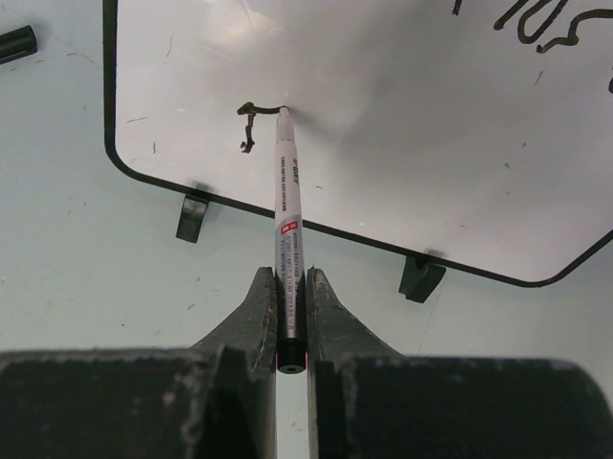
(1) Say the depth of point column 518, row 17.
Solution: About 16.7 cm.
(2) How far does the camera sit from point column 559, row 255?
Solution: About 26.3 cm.
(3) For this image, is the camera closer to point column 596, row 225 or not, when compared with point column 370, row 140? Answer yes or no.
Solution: No.
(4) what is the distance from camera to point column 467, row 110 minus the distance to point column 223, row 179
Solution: About -3.6 cm.
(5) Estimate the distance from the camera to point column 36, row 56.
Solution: About 25.0 cm.
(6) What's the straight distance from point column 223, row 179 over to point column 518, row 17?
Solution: About 15.8 cm.
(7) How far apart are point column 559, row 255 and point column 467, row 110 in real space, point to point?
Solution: About 13.0 cm.
